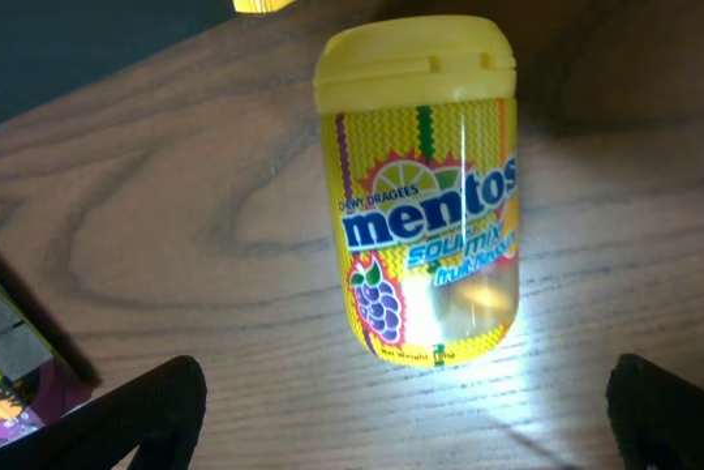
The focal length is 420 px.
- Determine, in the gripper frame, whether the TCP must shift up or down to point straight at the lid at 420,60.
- Up
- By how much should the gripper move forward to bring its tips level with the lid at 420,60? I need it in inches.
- Around 1.4 in
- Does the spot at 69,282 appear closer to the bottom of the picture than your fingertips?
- No
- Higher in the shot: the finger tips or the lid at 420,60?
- The lid at 420,60
